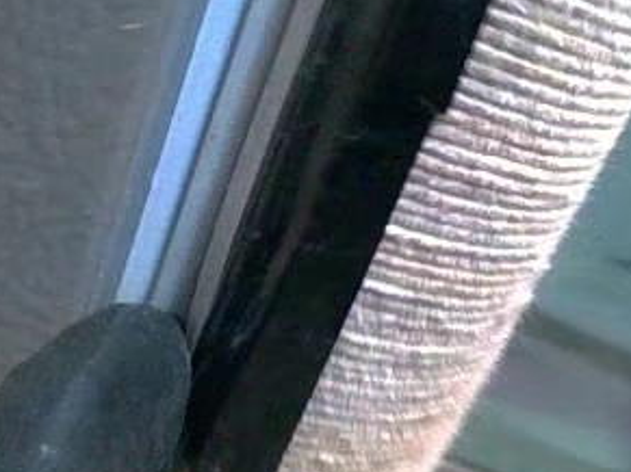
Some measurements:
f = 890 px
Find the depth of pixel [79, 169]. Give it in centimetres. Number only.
9.5
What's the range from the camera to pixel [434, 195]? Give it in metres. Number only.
0.080
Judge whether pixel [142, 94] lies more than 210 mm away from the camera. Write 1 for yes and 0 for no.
0
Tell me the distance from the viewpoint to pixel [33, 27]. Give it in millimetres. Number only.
91
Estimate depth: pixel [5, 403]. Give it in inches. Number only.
2.9
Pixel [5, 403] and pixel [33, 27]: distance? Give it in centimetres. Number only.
3.9
